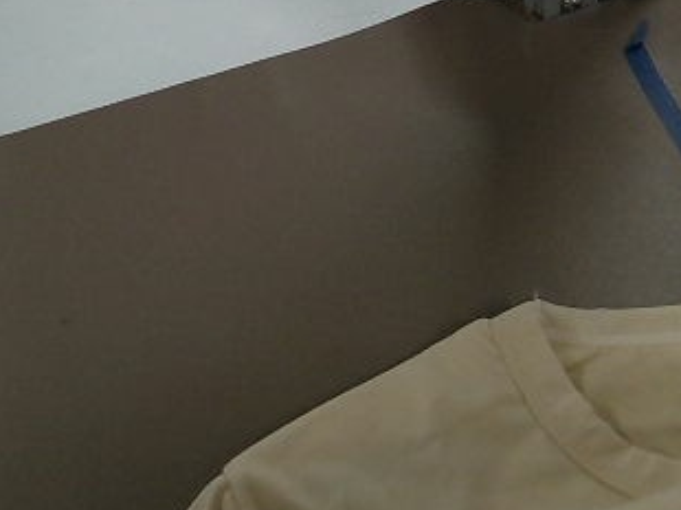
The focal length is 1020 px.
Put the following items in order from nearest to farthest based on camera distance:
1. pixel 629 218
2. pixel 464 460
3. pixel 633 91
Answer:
pixel 464 460 < pixel 629 218 < pixel 633 91

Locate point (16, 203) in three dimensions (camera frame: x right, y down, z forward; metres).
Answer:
(-0.154, -0.024, 0.469)

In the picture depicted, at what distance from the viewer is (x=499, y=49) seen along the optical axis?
19.22 inches

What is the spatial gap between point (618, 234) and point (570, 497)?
113 millimetres

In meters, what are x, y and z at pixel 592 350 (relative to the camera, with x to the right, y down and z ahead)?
(0.094, 0.035, 0.406)

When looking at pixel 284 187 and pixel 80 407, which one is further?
pixel 284 187

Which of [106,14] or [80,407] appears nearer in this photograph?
[80,407]

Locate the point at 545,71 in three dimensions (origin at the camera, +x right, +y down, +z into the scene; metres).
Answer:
(0.094, -0.085, 0.478)

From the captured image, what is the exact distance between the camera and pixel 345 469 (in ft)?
1.26

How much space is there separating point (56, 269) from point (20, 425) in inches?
2.90

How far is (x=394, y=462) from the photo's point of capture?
38.8cm

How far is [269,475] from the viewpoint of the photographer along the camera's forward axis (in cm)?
37.6

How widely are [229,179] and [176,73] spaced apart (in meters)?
0.21

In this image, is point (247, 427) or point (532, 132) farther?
point (532, 132)

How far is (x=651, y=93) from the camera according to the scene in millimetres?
466

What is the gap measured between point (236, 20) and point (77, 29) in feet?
0.37

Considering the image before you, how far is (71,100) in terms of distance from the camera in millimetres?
644

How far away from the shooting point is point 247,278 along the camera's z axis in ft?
1.43

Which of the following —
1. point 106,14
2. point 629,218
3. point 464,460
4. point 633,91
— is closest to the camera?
point 464,460

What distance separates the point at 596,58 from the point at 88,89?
1.078 feet

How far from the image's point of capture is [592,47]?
483mm

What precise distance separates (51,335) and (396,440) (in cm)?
15.2

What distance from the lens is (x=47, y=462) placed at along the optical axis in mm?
399
